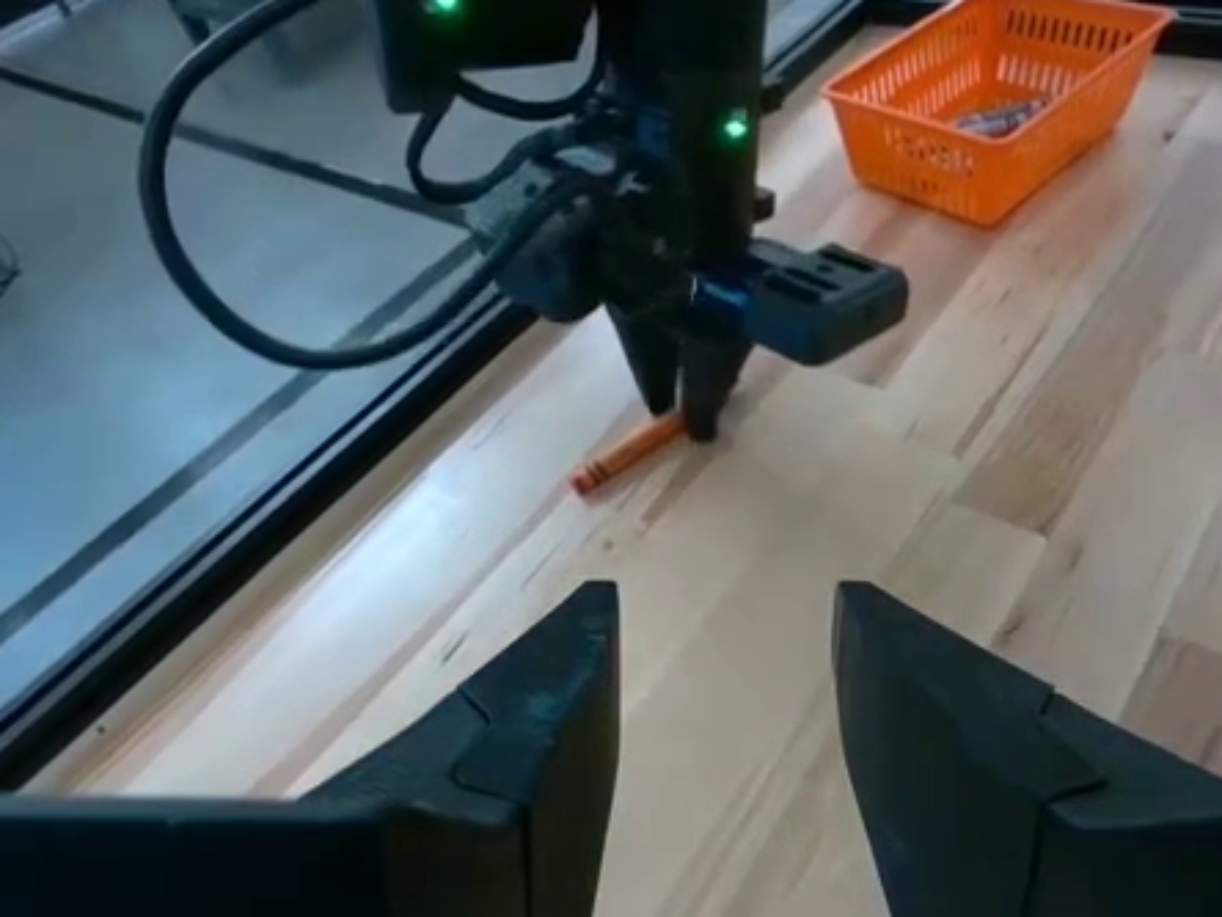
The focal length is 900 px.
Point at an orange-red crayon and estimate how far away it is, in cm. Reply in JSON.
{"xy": [664, 428], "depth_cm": 39.6}
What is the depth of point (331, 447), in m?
0.413
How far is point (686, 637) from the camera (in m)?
0.328
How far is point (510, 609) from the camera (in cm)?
35.2
